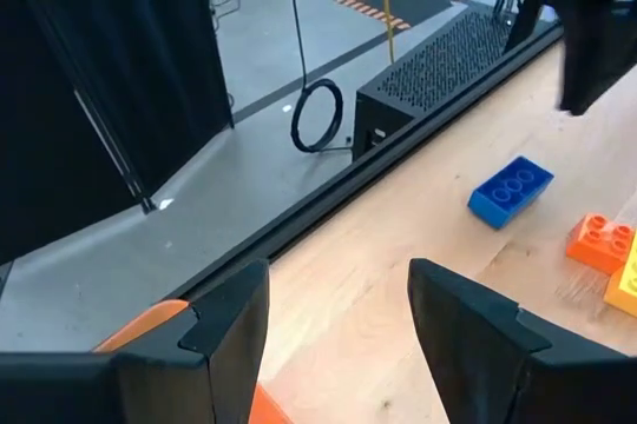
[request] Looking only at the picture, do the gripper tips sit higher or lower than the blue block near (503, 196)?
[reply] Lower.
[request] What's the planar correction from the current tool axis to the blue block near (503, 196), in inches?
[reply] 5.7 in to the right / 1.2 in down.
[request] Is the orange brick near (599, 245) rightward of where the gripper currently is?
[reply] Yep.
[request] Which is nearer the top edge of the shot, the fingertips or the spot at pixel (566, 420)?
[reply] The fingertips.
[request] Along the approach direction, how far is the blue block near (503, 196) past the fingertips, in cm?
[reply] 18.9 cm.
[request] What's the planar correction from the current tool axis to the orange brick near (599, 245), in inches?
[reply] 7.9 in to the right / 2.2 in down.
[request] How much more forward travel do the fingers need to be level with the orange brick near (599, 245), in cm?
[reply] 14.9 cm.
